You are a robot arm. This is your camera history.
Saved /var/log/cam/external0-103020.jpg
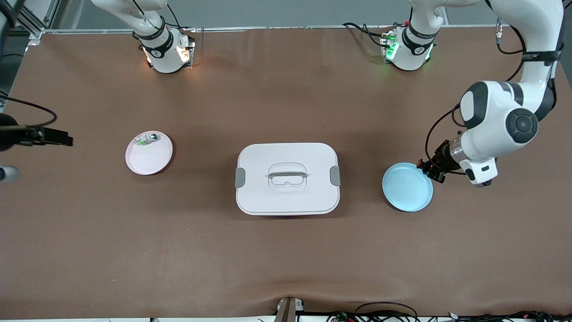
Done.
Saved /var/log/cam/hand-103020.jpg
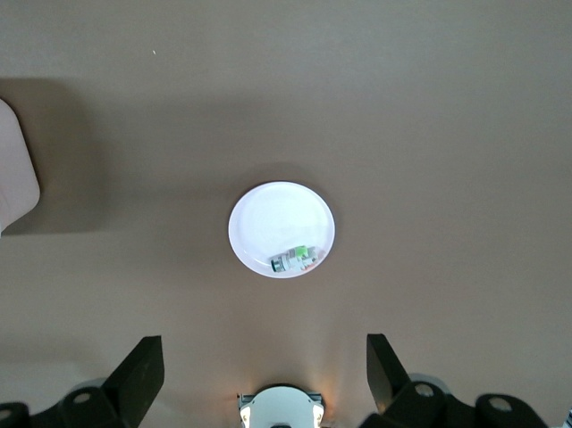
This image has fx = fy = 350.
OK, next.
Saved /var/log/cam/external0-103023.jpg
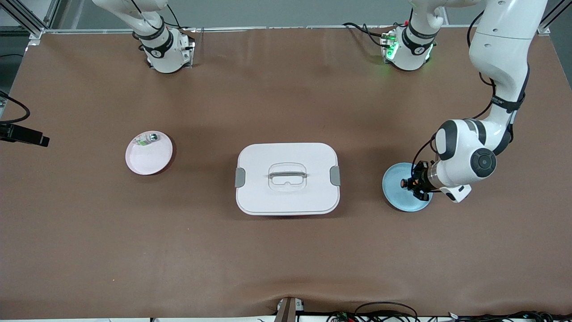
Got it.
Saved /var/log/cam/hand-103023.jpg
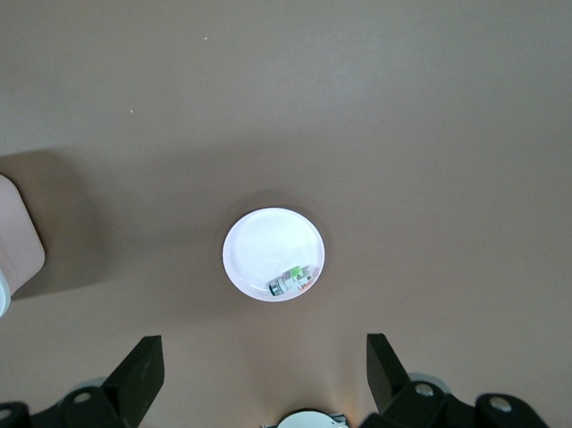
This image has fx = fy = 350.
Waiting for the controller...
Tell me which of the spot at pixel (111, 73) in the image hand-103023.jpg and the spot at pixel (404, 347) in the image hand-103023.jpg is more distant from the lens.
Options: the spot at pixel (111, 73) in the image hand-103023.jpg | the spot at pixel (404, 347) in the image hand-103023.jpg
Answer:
the spot at pixel (404, 347) in the image hand-103023.jpg
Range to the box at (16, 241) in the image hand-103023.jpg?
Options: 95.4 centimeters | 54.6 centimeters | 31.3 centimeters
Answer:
54.6 centimeters
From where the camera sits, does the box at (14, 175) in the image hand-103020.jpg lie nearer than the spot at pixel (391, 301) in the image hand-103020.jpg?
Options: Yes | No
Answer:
Yes
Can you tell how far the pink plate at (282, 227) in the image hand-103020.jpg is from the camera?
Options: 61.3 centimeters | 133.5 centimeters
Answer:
61.3 centimeters
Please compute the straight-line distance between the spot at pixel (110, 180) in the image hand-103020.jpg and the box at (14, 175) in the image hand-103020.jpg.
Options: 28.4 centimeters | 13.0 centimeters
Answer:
13.0 centimeters
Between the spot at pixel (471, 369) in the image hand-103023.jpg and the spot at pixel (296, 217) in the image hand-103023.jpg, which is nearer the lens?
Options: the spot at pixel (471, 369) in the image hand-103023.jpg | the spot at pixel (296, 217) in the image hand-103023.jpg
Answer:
the spot at pixel (296, 217) in the image hand-103023.jpg
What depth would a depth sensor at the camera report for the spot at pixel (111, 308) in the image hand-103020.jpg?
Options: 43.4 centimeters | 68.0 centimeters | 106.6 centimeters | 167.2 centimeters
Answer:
68.0 centimeters
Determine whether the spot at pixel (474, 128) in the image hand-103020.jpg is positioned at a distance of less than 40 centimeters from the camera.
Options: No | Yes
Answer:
No
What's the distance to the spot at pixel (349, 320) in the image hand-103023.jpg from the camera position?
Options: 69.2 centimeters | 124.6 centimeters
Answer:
69.2 centimeters
